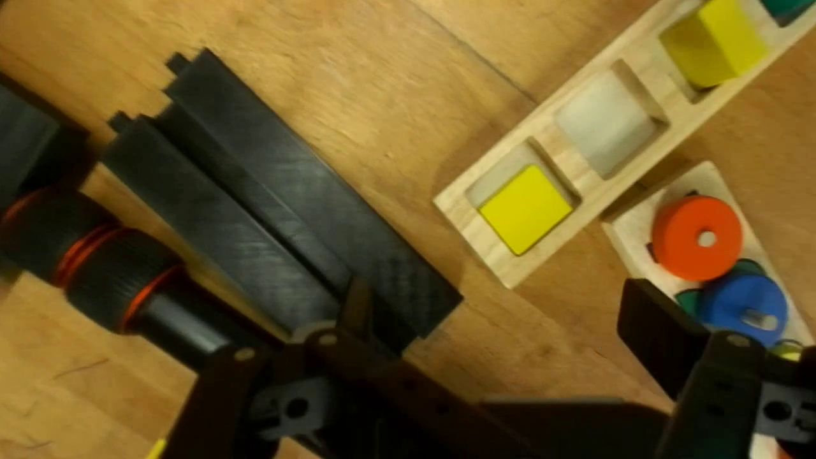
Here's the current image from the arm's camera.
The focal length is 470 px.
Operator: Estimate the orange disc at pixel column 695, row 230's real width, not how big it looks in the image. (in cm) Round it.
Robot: 4 cm
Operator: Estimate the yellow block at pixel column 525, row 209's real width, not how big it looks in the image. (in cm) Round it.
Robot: 3 cm
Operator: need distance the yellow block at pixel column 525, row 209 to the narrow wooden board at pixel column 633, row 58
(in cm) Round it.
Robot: 8 cm
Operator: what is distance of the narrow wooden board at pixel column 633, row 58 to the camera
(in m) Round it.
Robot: 0.20 m
